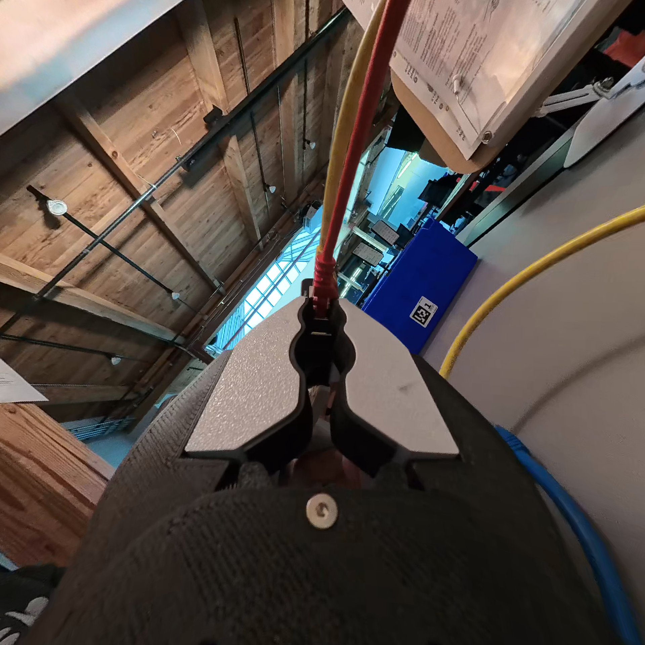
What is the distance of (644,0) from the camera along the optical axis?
98.0 cm

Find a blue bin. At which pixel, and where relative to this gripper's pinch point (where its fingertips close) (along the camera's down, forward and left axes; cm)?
(419,279), offset (-5.8, 27.0, -14.8)

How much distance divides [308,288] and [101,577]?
50.2 centimetres

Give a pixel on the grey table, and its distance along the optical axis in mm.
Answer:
(575, 331), 164 mm

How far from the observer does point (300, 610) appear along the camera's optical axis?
39 millimetres

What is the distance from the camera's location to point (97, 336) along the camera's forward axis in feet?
12.081

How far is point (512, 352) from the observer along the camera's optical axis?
20.7 centimetres

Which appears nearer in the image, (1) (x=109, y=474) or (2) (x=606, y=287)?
(2) (x=606, y=287)

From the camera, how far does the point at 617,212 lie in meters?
0.201

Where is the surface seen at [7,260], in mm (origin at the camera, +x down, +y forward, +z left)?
(-504, 2188, 2549)

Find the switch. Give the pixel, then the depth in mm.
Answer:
(319, 335), 137 mm

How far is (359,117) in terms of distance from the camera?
3.29 inches

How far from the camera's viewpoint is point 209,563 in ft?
0.143

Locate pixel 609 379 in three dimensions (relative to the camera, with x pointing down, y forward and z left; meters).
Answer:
(0.027, 0.128, -0.136)

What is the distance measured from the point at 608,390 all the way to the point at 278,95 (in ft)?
16.417

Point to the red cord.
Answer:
[324,279]

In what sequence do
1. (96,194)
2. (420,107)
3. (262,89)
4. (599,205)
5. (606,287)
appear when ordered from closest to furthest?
1. (606,287)
2. (599,205)
3. (420,107)
4. (96,194)
5. (262,89)

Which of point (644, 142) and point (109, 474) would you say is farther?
point (109, 474)

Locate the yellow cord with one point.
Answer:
(343, 139)

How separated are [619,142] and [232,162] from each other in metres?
4.142

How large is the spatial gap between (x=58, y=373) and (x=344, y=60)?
6.046 m

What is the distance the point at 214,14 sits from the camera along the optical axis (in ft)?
8.189
